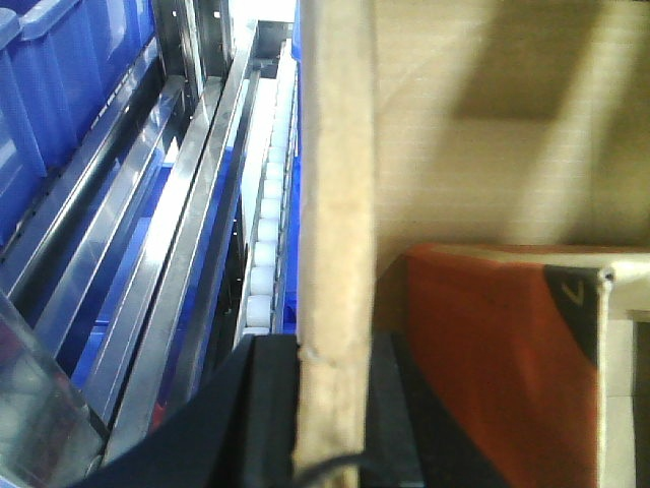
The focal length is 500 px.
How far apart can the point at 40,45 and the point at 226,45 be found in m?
0.352

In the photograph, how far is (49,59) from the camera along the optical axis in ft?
1.605

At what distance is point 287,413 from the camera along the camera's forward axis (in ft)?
0.275

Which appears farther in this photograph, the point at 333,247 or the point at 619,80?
the point at 619,80

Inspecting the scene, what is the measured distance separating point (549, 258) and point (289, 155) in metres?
0.526

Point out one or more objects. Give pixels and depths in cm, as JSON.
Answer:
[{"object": "orange-red panel", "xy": [486, 357], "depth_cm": 19.3}]

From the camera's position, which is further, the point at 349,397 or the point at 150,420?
the point at 150,420

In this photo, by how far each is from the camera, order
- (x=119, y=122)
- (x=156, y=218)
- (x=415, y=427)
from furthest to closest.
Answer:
1. (x=119, y=122)
2. (x=156, y=218)
3. (x=415, y=427)

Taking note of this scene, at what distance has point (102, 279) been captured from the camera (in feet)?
1.502

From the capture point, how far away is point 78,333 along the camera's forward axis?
1.362ft

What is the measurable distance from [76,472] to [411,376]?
31.1 centimetres

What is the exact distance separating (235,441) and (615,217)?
273 mm

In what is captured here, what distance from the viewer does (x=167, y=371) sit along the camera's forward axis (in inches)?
16.15

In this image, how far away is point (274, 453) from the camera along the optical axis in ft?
0.255

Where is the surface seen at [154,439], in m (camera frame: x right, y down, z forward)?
(-0.023, 0.032, 0.073)

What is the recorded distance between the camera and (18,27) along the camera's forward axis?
430 millimetres

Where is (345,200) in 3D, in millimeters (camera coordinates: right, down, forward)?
(6, -4, 84)

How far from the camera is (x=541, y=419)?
161mm
